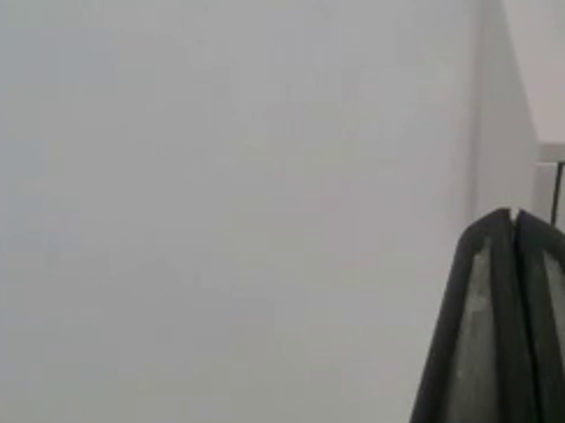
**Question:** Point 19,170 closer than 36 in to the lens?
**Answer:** yes

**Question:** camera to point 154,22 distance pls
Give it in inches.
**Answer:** Roughly 19.8 in from the viewpoint.

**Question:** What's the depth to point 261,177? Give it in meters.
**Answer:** Maybe 0.554 m.

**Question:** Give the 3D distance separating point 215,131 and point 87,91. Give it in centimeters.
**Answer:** It's about 8.2 cm.

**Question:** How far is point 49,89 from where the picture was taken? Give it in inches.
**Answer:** Roughly 21.2 in from the viewpoint.

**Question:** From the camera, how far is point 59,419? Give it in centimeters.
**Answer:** I'd estimate 72.4 cm.

